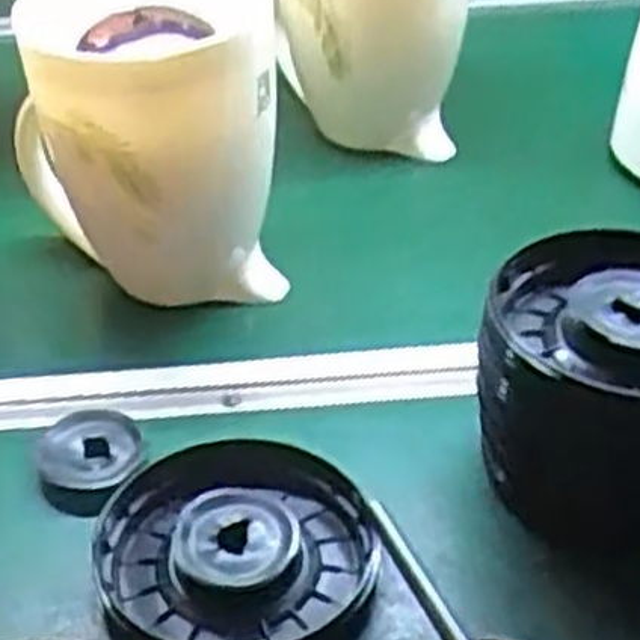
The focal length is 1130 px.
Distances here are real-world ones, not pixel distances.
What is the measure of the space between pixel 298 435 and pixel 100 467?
0.110 meters

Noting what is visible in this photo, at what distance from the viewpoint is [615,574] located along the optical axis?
549 mm

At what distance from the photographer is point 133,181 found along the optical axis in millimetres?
669

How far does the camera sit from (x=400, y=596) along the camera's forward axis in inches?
22.06

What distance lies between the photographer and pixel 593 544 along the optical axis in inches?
21.67

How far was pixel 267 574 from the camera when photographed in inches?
21.27

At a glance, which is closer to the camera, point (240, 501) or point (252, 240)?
point (240, 501)

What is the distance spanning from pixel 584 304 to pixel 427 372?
0.116 meters

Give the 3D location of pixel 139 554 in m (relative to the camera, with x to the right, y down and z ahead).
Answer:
(-0.092, 0.120, 0.570)

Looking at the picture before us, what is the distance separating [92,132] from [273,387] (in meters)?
0.176

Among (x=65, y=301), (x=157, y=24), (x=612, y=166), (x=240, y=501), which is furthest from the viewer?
(x=612, y=166)

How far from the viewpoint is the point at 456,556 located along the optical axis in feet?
1.876

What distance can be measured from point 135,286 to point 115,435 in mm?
150

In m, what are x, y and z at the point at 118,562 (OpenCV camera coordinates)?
(-0.104, 0.124, 0.572)

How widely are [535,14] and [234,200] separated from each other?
1.080 ft

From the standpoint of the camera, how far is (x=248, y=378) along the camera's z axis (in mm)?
667

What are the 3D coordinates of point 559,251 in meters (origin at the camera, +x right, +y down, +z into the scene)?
(0.123, -0.035, 0.590)

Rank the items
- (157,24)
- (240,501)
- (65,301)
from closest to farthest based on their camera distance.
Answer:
1. (240,501)
2. (157,24)
3. (65,301)

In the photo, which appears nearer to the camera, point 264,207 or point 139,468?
point 139,468

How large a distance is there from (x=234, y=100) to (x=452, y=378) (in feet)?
0.654

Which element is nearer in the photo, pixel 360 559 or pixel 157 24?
pixel 360 559

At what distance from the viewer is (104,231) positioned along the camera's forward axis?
70.6cm

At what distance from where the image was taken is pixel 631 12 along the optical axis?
0.892m
